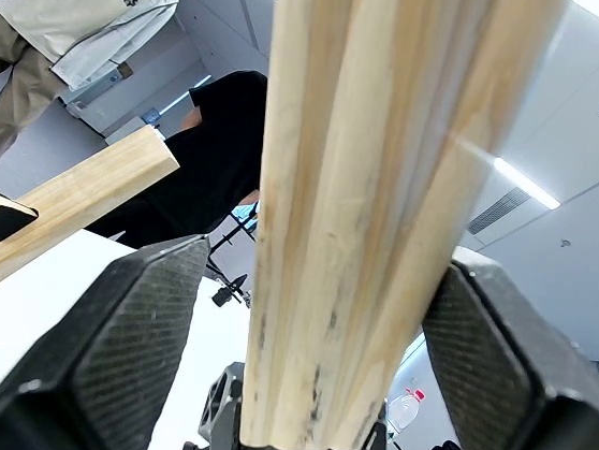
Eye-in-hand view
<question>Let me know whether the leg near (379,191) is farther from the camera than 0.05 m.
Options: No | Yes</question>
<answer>Yes</answer>
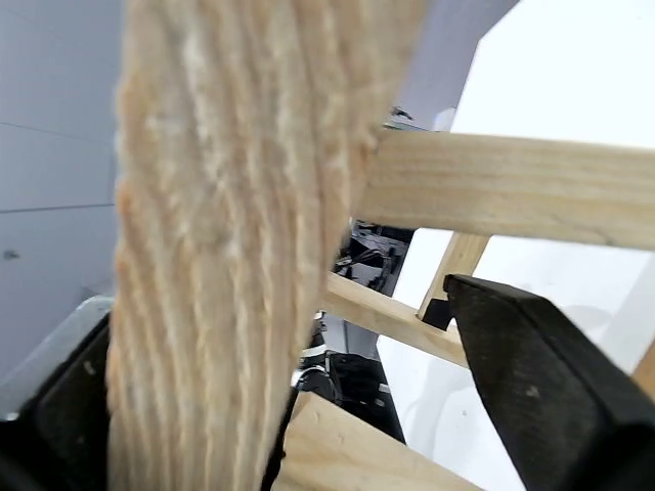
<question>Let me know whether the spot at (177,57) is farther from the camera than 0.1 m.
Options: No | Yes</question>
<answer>No</answer>
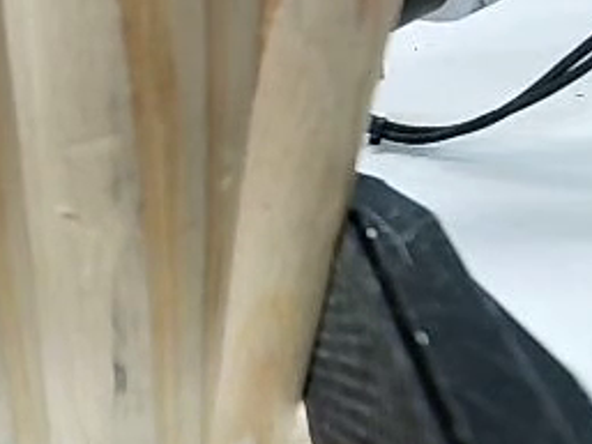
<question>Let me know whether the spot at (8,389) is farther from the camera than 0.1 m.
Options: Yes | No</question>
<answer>No</answer>
